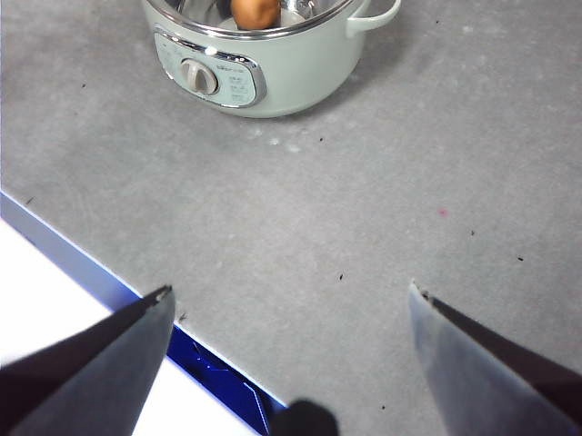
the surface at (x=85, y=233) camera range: 43.3 centimetres.
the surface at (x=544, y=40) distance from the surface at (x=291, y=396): 53.2 centimetres.
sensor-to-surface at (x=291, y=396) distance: 37.6 centimetres.
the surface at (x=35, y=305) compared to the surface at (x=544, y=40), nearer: The surface at (x=35, y=305).
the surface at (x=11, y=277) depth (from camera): 41.6 centimetres.
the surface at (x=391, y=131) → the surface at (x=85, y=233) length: 35.7 centimetres.
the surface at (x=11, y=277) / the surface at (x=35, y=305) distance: 4.3 centimetres.
